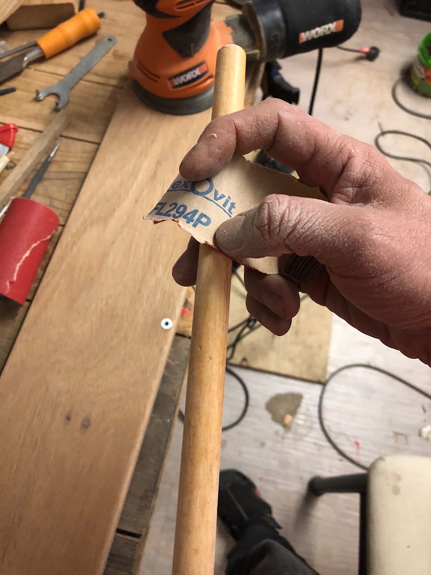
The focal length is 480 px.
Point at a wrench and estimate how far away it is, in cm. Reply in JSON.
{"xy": [76, 73], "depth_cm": 69.0}
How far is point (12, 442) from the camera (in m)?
0.51
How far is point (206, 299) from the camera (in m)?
0.43
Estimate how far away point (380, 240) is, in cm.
42.2
